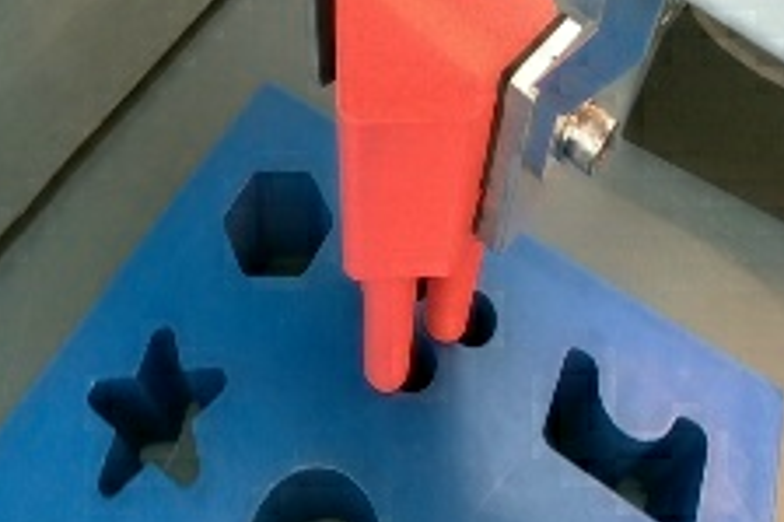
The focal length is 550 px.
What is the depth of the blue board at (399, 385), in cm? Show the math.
True size ≈ 25.2 cm
Edge pixels: (40, 385), (768, 385)
Size in pixels = 768 - 40 = 728 px
Depth = focal length * true size / size in pixels = 550 * 25.2 / 728 = 19.0 cm
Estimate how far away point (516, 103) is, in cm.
11.3
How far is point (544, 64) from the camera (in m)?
0.113
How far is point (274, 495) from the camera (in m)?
0.176
